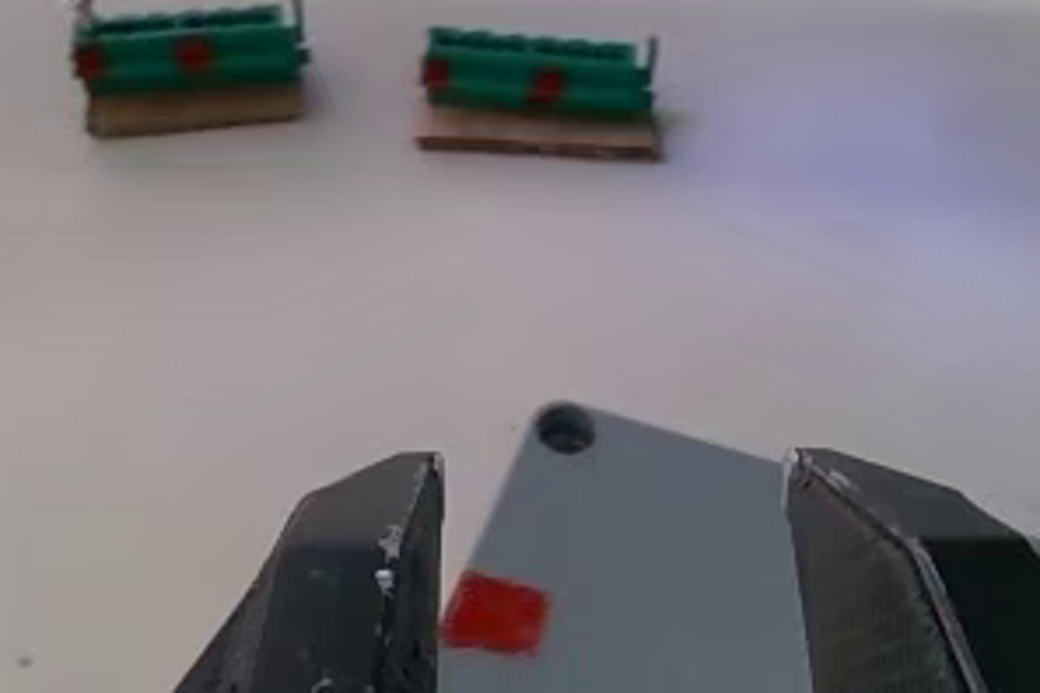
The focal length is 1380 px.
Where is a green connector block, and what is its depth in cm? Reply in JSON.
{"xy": [470, 71], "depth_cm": 28.1}
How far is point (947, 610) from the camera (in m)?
0.07
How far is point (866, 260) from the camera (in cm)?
26.6
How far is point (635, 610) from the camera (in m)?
0.15
